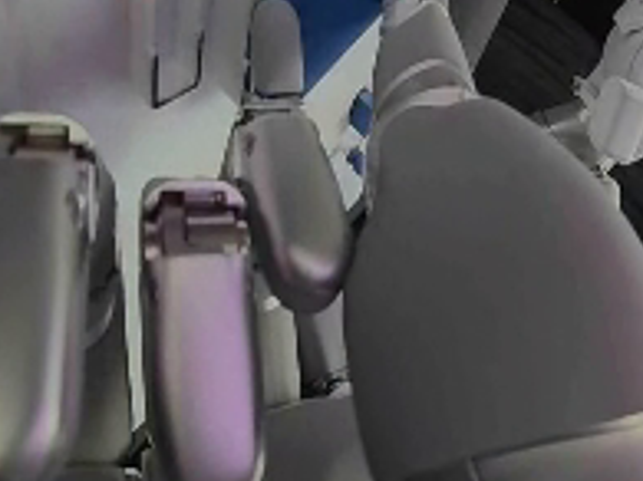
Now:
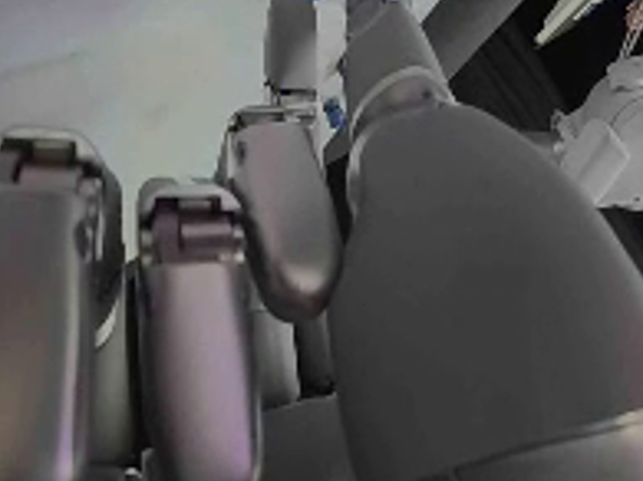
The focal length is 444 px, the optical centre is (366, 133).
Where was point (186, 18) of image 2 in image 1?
[188, 150]
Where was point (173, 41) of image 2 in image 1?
[182, 173]
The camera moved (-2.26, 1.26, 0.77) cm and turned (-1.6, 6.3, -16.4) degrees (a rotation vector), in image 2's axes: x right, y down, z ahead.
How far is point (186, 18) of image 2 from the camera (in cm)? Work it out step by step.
In image 1: (188, 150)
Lens distortion: too large to triangulate
Depth by eye: about 16.5 cm
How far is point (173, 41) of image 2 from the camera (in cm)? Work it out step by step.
In image 1: (182, 173)
Lens distortion: too large to triangulate
Depth by eye: about 16.9 cm
